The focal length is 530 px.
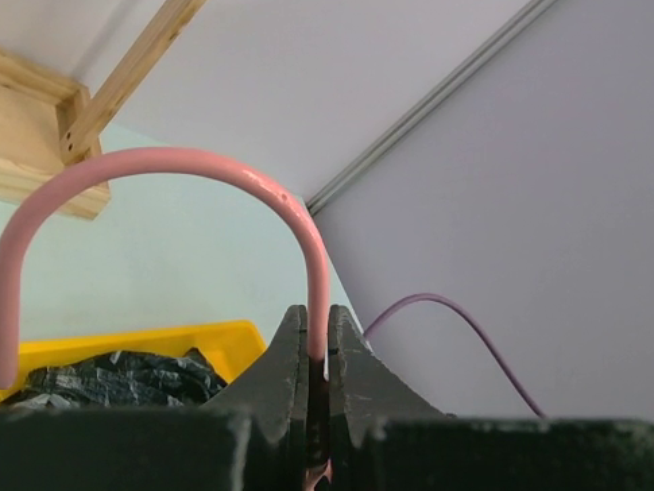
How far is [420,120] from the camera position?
1204 millimetres

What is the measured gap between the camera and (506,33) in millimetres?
1098

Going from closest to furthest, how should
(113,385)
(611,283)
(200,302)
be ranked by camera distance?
(113,385) < (200,302) < (611,283)

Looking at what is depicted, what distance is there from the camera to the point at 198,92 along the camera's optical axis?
92.8cm

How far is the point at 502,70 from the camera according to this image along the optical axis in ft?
3.66

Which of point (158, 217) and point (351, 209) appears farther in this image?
point (351, 209)

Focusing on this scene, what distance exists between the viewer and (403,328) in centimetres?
114.1

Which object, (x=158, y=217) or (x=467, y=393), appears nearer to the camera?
(x=158, y=217)

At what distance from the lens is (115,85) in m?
0.70

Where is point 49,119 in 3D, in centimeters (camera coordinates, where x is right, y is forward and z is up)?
(-41.4, 78.2, 18.8)

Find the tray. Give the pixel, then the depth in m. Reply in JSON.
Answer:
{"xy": [107, 337], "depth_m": 0.557}

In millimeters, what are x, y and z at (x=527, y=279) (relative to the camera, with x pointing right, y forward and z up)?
(386, 1010, -66)

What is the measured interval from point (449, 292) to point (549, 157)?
0.33m

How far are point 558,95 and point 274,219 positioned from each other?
62.5 cm

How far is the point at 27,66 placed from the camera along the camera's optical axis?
2.472 feet

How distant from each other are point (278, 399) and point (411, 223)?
1111 mm

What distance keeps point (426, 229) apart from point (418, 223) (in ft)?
0.08

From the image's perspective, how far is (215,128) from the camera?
100.9 cm
